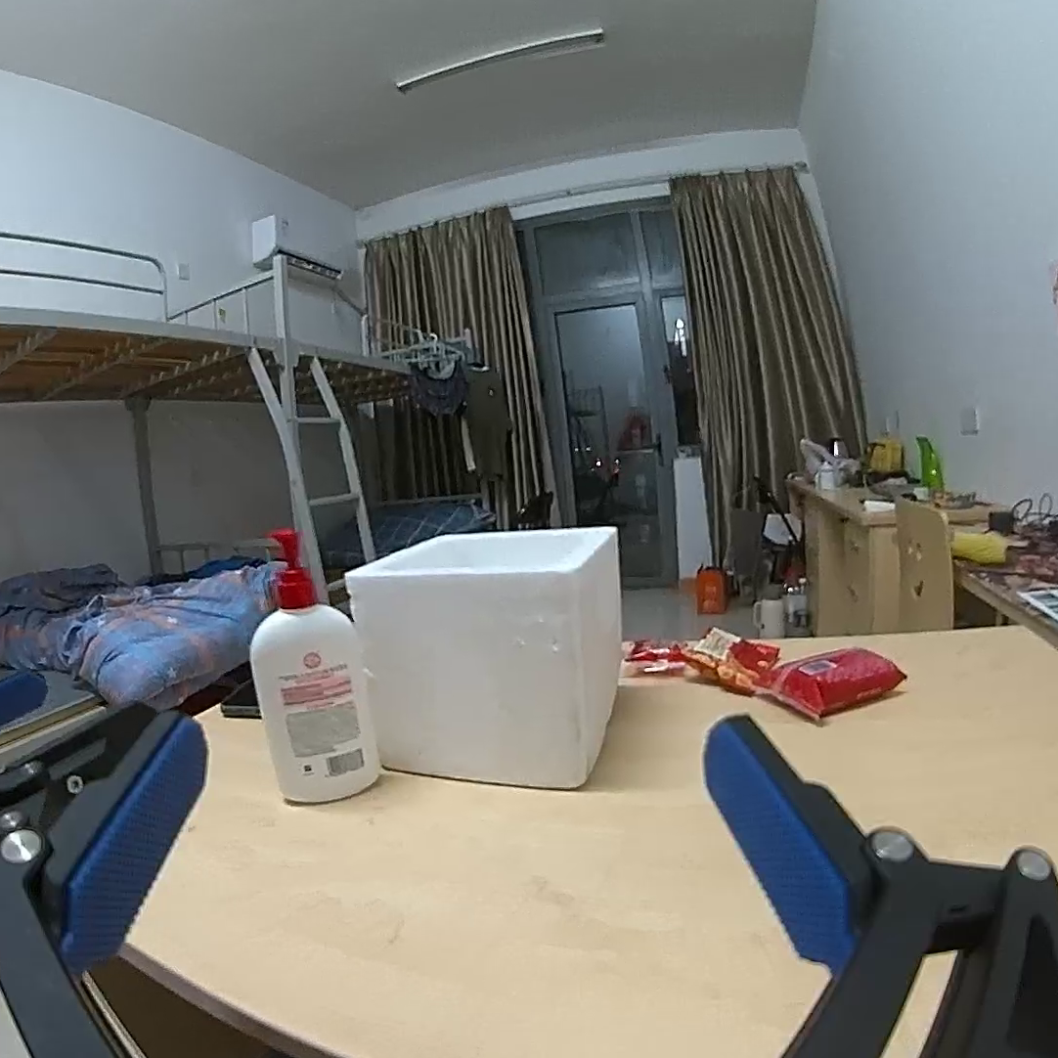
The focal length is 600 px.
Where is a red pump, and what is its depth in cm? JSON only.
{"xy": [312, 684], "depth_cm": 39.7}
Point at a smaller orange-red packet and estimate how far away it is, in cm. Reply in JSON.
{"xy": [730, 655], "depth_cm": 53.3}
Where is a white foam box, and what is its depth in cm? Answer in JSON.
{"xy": [489, 655], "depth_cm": 39.7}
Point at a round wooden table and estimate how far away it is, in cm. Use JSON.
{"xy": [551, 904], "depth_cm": 27.7}
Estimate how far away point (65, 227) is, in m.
2.08
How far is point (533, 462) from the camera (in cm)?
396.6
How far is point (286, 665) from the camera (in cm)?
39.2
